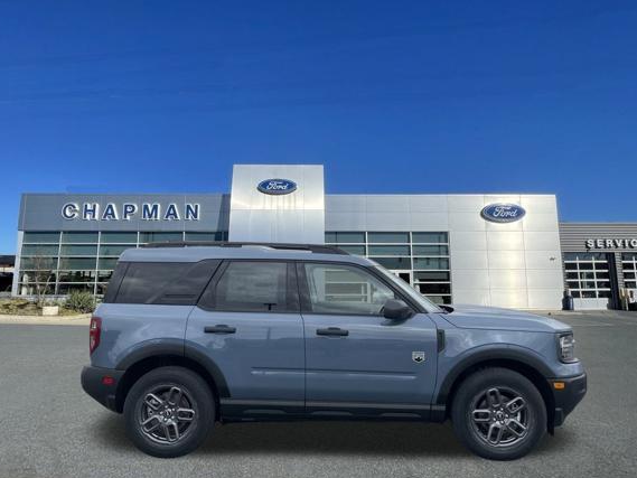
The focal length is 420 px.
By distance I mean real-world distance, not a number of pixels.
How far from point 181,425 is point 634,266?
32353 mm

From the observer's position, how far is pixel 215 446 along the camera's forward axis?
406cm

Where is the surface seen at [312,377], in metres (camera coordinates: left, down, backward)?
(0.05, 1.25, -3.83)

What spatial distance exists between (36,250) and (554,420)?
97.2ft

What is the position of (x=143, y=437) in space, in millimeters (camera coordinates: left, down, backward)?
(1563, 1775, -3842)

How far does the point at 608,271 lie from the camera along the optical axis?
90.8 ft

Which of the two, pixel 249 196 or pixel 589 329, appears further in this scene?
pixel 249 196

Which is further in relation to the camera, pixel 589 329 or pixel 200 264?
pixel 589 329

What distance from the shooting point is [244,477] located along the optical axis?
3429mm

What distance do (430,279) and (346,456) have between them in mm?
22625

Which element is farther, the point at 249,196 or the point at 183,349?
the point at 249,196

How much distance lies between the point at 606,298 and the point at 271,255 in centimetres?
3042

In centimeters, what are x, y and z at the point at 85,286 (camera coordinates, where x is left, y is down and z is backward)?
(1404, 284, -2576)

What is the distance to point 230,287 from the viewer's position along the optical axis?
13.5 ft

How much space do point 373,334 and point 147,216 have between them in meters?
24.9

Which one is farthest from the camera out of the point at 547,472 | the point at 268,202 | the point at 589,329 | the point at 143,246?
the point at 268,202

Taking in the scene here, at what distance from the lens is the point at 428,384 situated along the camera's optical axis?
3.79 meters

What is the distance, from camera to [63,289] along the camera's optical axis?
25.9 m

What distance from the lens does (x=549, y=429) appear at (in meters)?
3.90

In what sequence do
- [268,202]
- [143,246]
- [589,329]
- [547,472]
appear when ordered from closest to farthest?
[547,472] < [143,246] < [589,329] < [268,202]

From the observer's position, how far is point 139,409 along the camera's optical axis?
3.88 meters

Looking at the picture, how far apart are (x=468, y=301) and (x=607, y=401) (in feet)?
64.2

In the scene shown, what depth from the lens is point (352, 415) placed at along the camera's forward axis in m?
3.82
